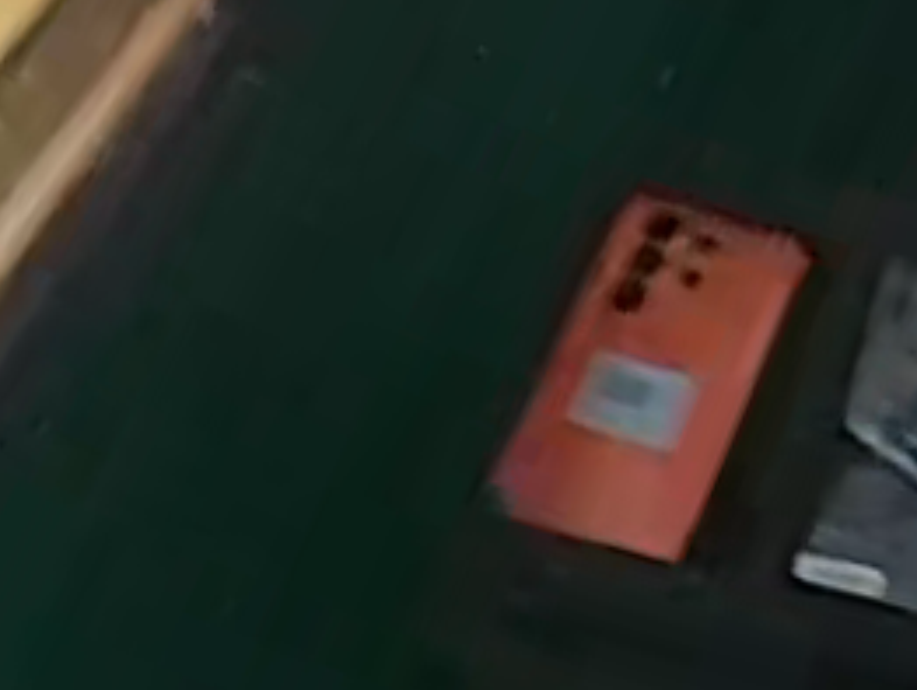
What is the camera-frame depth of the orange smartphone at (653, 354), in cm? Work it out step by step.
Edges: (720, 211), (578, 541)
True size across the view ~ 13.8 cm
Apparent size = sqrt((720 - 578)**2 + (541 - 211)**2) = 359 px
Focal length ~ 2090 px
Depth = focal length * true size / apparent size = 2090 * 13.8 / 359 = 80.3 cm
